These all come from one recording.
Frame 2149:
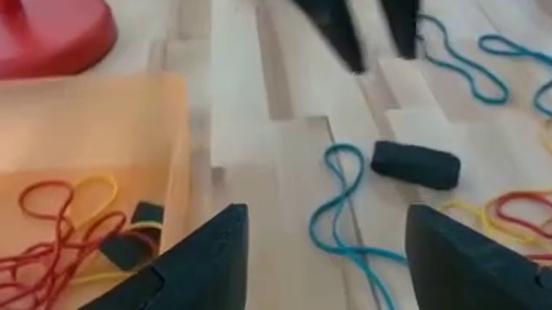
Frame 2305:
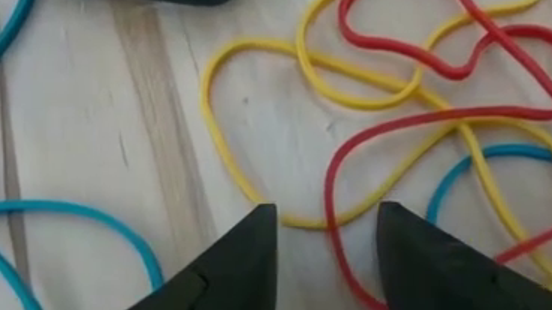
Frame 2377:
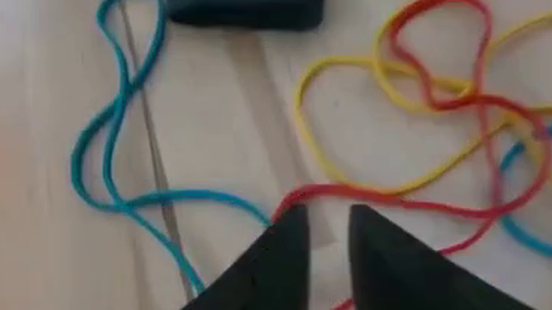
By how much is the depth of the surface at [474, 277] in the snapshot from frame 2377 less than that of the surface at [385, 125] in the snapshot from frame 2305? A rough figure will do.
4 cm
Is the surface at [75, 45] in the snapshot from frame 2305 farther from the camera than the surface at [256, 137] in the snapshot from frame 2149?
no
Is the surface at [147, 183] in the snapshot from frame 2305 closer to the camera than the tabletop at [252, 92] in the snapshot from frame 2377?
yes
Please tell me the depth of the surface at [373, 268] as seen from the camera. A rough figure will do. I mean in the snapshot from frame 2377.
approx. 8 cm
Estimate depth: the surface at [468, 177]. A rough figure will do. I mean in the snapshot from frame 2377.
approx. 14 cm
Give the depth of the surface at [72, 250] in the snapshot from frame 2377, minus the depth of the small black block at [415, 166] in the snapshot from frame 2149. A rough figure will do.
-15 cm
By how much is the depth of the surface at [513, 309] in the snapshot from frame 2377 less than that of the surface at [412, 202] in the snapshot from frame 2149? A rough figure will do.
24 cm
